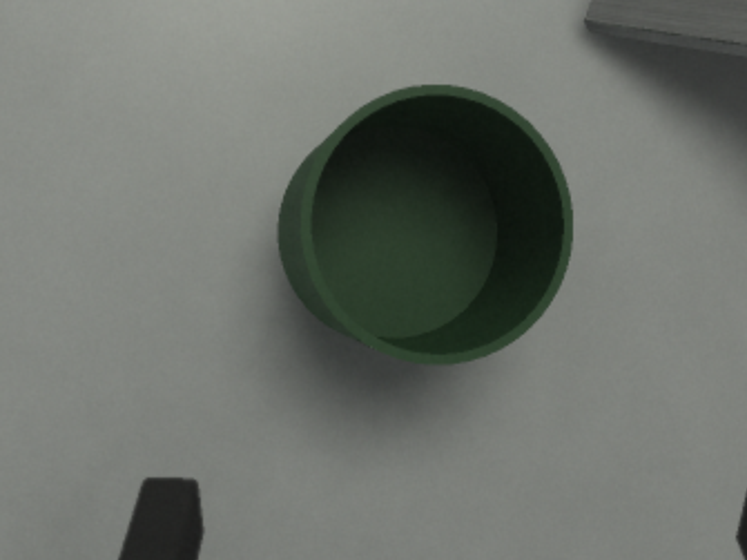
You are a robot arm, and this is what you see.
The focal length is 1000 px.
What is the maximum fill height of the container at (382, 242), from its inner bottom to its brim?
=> 0.046 meters.
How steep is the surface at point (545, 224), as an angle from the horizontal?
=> 90 degrees.
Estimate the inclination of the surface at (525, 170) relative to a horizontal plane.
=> 90 degrees.
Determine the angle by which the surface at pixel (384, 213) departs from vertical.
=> 90 degrees.
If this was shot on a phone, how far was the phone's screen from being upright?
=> 79 degrees.
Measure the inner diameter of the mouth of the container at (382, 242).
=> 0.054 meters.
